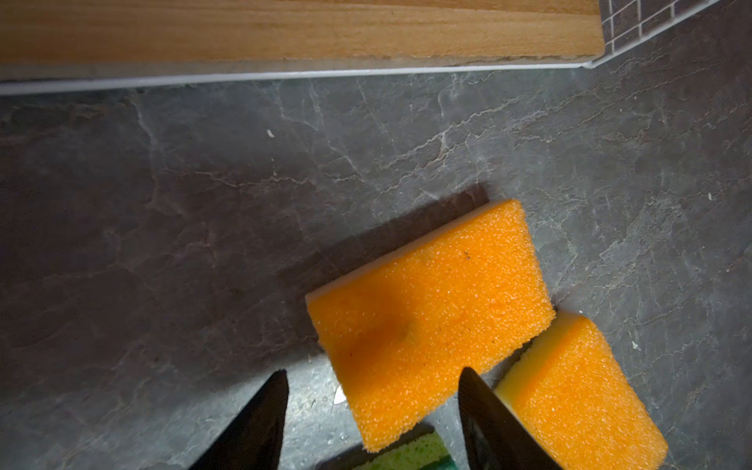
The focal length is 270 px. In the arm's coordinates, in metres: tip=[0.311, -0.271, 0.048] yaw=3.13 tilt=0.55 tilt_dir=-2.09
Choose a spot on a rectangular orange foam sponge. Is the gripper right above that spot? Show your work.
Rectangular orange foam sponge: pixel (437, 309)
Spot straight below the gripper: (357, 360)
Offset right in the picture ≈ 0.040 m
Offset up in the picture ≈ 0.017 m
Picture right, in the arm's axes = (cos(yaw), sin(yaw)) = (cos(3.13), sin(3.13)) = (-1.000, 0.012)
Picture up, in the arm's axes = (-sin(yaw), cos(yaw)) = (-0.012, -1.000)
Move = offset right × picture right + offset up × picture up = 0.040 × (-1.000, 0.012) + 0.017 × (-0.012, -1.000) = (-0.040, -0.017) m
Goal = tip + move = (0.311, -0.271) + (-0.040, -0.017) = (0.271, -0.288) m
Distance to move = √((-0.040)² + (-0.017)²) = 0.043 m
Lined up (within 0.02 m)? 0.043 ≥ 0.02, so no
